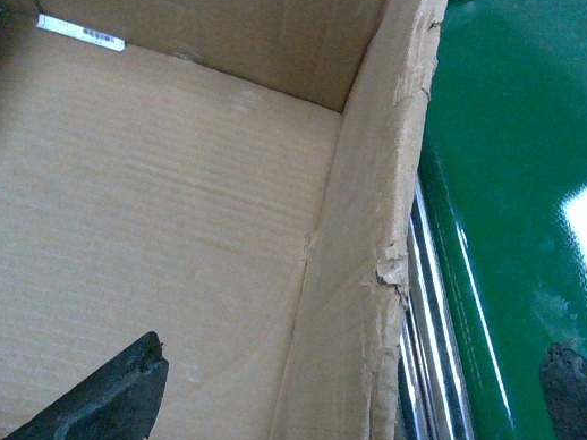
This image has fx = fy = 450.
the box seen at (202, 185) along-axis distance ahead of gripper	24.0 centimeters.
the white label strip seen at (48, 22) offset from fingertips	22.9 centimeters to the left, 4.6 centimeters up, 32.7 centimeters forward.
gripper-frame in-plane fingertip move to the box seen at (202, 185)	9.5 centimeters to the left, 6.0 centimeters down.
